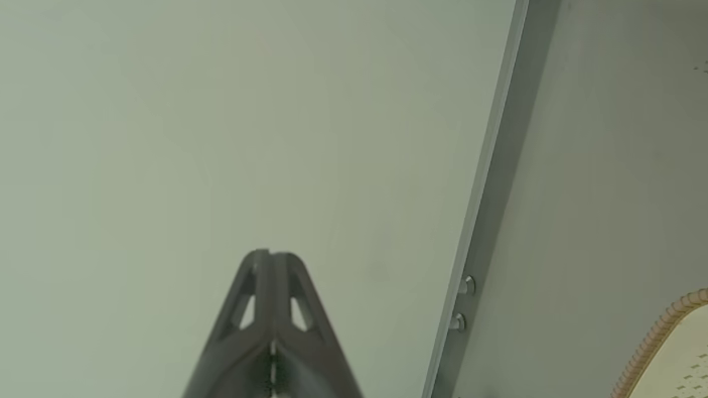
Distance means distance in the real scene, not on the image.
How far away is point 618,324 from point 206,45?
618mm

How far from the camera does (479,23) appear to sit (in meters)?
0.700

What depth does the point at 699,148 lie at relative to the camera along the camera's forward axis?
560 mm

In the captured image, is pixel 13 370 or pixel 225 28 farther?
pixel 13 370

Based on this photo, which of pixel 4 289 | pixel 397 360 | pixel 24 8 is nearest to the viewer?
pixel 24 8

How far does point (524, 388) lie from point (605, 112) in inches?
17.08

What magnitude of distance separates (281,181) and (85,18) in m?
0.346

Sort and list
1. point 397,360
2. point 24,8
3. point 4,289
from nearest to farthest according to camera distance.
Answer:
point 24,8, point 4,289, point 397,360

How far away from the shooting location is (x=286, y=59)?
0.666 m

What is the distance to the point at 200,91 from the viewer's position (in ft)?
2.157

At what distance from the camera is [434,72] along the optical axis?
0.716 meters

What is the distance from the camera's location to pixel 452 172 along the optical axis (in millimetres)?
795

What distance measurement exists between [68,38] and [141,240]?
0.307m

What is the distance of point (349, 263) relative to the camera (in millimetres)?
833

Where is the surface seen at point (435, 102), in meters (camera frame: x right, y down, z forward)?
(0.112, -0.135, 0.738)

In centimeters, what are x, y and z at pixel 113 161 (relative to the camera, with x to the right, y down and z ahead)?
(-34.3, -5.5, 66.7)

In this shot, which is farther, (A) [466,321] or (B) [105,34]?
(A) [466,321]

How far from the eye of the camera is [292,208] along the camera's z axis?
2.507 feet

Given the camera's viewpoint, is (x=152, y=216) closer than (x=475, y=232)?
Yes

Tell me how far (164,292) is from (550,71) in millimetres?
660

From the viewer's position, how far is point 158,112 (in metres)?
0.655

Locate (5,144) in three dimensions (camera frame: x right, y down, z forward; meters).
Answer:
(-0.482, -0.079, 0.616)

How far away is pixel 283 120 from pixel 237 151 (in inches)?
3.17
